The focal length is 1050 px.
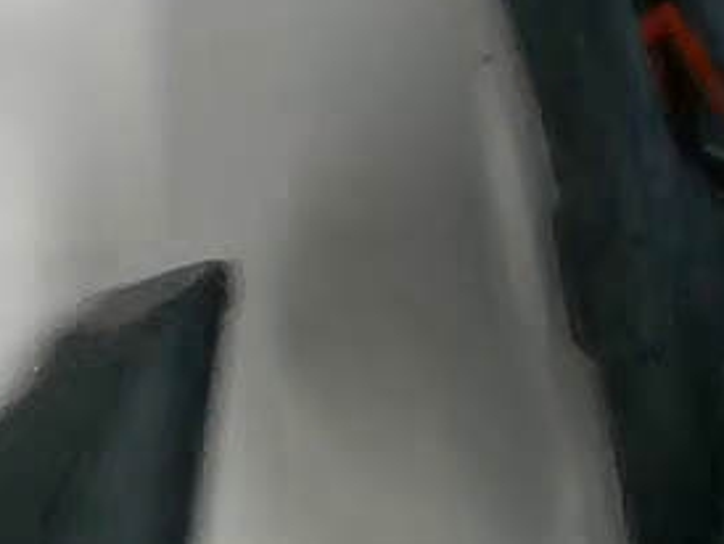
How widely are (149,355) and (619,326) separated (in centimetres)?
4.1

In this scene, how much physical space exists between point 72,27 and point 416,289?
1.77 inches

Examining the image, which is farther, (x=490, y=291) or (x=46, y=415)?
(x=490, y=291)

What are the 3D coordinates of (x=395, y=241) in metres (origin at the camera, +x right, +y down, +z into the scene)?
(0.003, -0.003, 0.109)

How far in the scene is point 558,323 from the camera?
4.40 inches

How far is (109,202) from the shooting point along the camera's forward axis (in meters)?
0.107

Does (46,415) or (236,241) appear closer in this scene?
(46,415)

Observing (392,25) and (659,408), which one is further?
(392,25)

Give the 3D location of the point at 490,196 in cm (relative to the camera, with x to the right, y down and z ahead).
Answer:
(1.4, -0.8, 11.3)

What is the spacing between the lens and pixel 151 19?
0.111 meters

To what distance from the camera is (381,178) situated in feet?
0.362

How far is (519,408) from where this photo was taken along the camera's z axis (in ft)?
0.357

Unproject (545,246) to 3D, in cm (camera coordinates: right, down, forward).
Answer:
(2.0, -0.3, 11.3)

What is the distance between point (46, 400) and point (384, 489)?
3.9 cm

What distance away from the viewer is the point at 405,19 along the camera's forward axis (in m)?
0.115

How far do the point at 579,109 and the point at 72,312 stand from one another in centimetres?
5.3

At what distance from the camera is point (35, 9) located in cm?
11.0

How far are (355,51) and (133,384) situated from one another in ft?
0.162

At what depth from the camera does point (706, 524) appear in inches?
3.52

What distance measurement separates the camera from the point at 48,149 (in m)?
0.108
